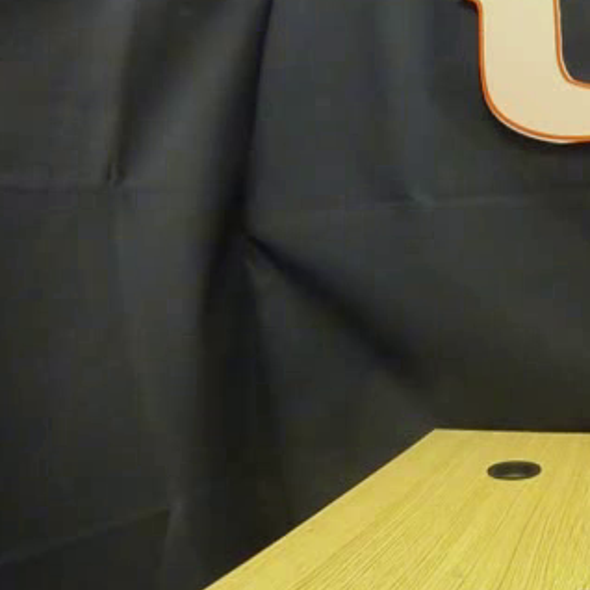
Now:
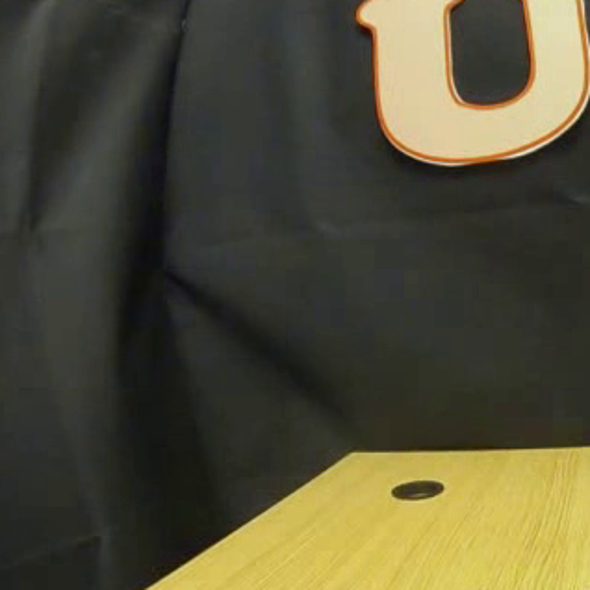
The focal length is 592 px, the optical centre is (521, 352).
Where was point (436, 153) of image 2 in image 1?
[545, 129]
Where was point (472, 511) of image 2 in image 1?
[575, 493]
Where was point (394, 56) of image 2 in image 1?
[500, 31]
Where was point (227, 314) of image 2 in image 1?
[314, 284]
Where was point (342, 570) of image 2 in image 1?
[452, 552]
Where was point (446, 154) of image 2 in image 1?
[555, 131]
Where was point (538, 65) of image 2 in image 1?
out of view
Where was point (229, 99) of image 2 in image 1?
[324, 65]
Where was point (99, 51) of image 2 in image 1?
[190, 7]
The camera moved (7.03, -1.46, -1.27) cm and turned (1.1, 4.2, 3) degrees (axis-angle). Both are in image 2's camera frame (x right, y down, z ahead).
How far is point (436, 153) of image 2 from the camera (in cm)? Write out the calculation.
In image 1: (545, 129)
Lens distortion: too large to triangulate
Depth by eye ≈ 71.3 cm
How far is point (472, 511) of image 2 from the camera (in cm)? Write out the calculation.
In image 1: (575, 493)
Lens distortion: too large to triangulate
Depth by eye ≈ 57.1 cm
